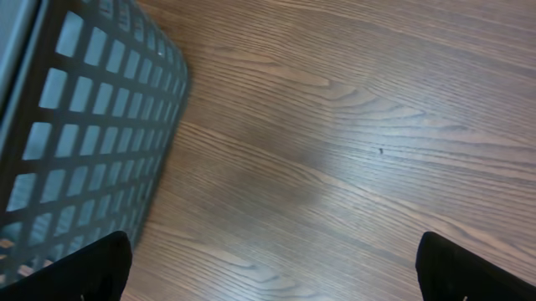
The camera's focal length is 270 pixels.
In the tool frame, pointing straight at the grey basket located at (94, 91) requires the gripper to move up.
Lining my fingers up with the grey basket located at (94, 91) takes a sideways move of 13.9 centimeters left.
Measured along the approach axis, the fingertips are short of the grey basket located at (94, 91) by 14.3 centimeters.
